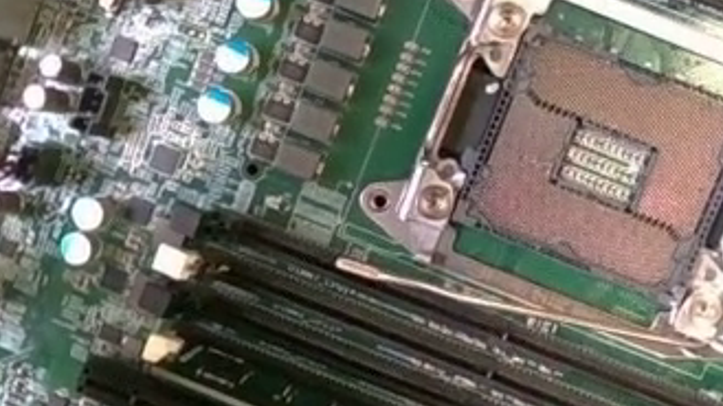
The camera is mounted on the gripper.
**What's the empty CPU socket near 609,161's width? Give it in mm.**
Best guess: 58 mm.

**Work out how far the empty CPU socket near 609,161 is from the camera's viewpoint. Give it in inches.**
I'd say 8.2 in.

